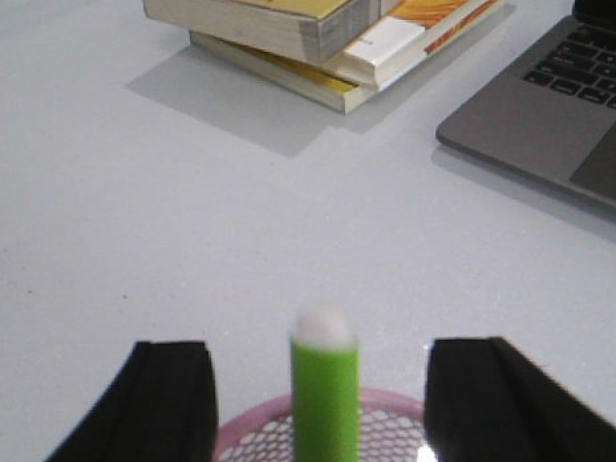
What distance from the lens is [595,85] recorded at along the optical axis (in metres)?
0.432

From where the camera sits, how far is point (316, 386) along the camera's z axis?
11.3cm

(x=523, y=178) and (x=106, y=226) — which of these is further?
(x=523, y=178)

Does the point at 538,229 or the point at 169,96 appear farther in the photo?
the point at 169,96

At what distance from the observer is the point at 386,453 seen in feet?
0.510

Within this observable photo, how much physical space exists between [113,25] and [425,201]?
0.317 metres

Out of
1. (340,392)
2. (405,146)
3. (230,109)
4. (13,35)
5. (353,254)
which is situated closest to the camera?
(340,392)

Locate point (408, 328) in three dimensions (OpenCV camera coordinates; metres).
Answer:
(0.045, 0.044, 0.298)

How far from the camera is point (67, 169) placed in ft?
1.272

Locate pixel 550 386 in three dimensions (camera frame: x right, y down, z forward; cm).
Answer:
(3.5, 2.2, 9.6)

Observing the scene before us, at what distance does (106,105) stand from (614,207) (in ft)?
1.048

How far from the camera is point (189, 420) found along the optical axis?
0.094 meters

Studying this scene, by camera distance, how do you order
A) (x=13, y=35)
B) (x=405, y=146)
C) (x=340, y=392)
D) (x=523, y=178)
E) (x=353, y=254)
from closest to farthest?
(x=340, y=392)
(x=353, y=254)
(x=523, y=178)
(x=405, y=146)
(x=13, y=35)

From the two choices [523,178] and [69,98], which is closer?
[523,178]

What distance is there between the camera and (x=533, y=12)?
0.531 meters

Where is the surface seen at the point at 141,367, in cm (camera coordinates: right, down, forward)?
(-2.7, 2.2, 10.5)

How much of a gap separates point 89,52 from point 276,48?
0.174 metres

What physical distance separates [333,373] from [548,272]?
0.239 meters

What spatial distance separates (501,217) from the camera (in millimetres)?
353

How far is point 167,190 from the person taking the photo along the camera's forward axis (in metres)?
0.372

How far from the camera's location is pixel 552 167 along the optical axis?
369 millimetres

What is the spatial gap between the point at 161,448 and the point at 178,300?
22.9 centimetres

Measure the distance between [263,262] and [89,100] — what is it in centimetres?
20.2
